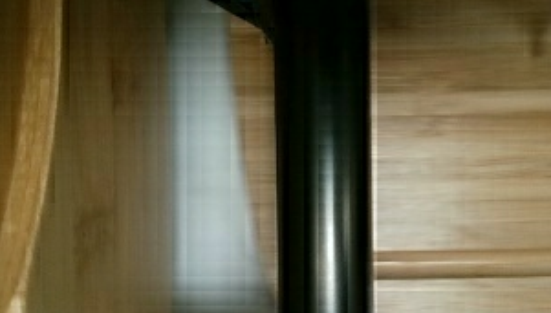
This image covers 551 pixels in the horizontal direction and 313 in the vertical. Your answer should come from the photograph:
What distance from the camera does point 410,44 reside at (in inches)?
7.43

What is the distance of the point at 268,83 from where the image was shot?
19.1 cm

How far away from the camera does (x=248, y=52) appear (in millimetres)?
191

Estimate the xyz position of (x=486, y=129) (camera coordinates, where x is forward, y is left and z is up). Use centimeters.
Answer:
(18.9, -7.2, 0.9)

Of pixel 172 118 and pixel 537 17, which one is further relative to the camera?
pixel 172 118

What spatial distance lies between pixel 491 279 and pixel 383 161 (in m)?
0.055

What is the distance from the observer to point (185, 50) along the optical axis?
208 mm

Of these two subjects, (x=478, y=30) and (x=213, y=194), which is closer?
(x=478, y=30)

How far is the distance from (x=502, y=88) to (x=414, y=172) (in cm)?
4.1

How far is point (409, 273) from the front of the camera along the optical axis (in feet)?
0.631

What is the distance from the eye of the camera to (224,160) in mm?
209

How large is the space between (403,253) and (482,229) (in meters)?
0.028

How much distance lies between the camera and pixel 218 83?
208 mm

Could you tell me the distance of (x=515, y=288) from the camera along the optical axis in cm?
19.1

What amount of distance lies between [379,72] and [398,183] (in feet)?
0.127

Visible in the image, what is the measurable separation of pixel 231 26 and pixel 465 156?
91 mm

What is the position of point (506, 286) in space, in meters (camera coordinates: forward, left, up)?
(0.191, -0.079, -0.045)

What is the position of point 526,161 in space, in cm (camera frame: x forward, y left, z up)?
(18.9, -8.6, -0.2)

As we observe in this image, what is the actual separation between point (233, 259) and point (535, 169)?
111mm

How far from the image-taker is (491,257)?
191 millimetres

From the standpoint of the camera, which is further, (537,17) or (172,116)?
(172,116)
